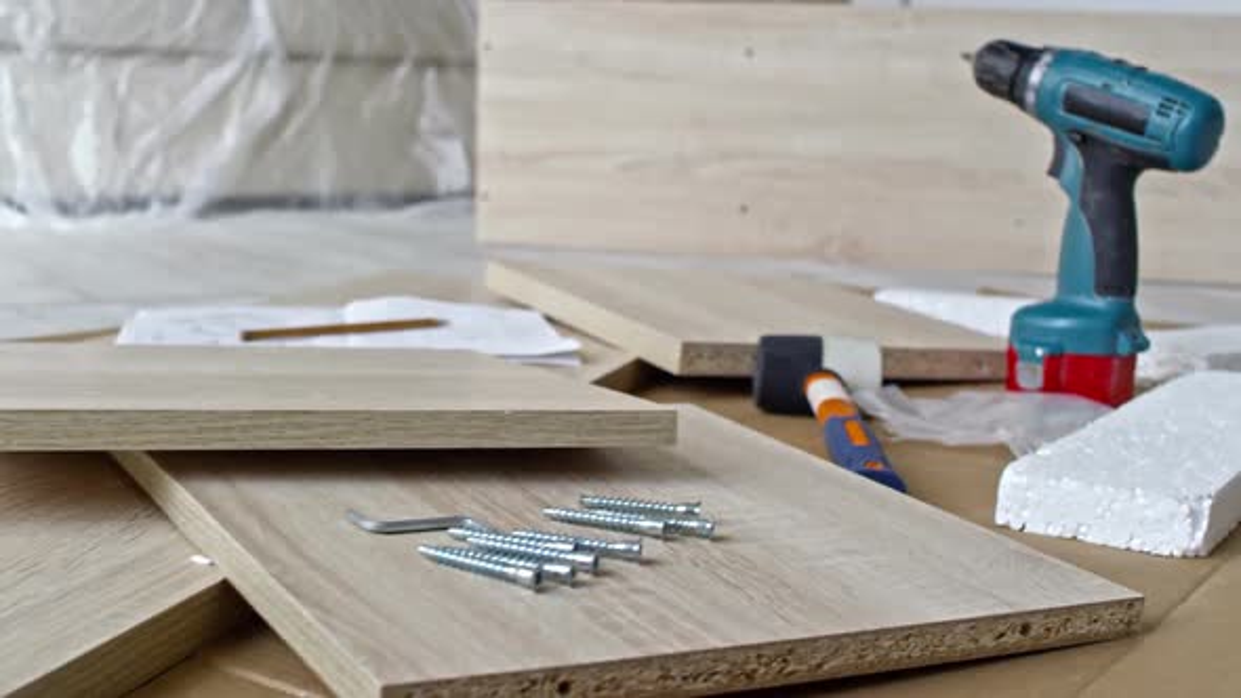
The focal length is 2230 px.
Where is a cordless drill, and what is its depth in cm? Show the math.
Pixel: (1101, 204)
Opposite edges: (1080, 394), (1105, 57)
Apparent span = √((1105 - 1080)² + (394 - 57)²) = 338 px
Real span ≈ 21.8 cm
Distance = focal length × real span / apparent span = 2230 × 21.8 / 338 = 143.8 cm
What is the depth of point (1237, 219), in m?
2.107
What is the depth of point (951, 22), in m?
2.143
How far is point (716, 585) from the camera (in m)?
1.038
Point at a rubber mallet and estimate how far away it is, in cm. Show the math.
Pixel: (821, 398)
Opposite edges: (760, 339), (899, 490)
Apparent span = √((899 - 760)² + (490 - 339)²) = 205 px
Real span ≈ 13.1 cm
Distance = focal length × real span / apparent span = 2230 × 13.1 / 205 = 142.5 cm
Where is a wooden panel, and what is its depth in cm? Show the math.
Pixel: (739, 318)
Opposite edges: (486, 280), (1000, 352)
Apparent span = √((1000 - 486)² + (352 - 280)²) = 519 px
Real span ≈ 37.3 cm
Distance = focal length × real span / apparent span = 2230 × 37.3 / 519 = 160.3 cm
